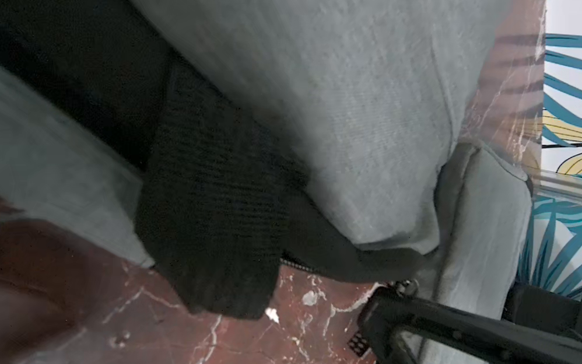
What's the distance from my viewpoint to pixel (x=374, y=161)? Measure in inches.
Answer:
I'd say 5.1in.
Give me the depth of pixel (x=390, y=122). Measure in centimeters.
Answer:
Maybe 13.5cm.
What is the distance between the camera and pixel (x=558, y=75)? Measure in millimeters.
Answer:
About 570mm.
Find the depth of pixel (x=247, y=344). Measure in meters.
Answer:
It's roughly 0.158m from the lens.
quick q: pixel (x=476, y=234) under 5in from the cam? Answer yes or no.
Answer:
no
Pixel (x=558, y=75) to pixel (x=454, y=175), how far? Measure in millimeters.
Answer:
I get 452mm.
